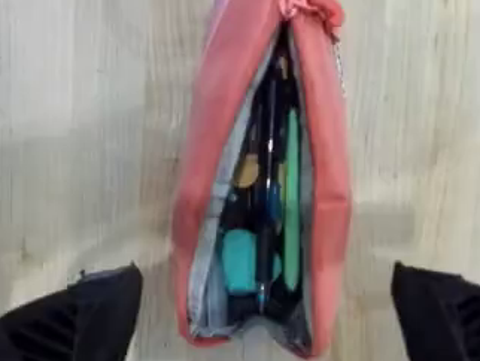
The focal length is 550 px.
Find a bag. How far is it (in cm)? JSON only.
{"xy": [263, 202], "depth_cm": 33.1}
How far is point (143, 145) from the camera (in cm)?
35.8
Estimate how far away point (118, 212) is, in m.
0.362
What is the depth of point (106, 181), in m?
0.359
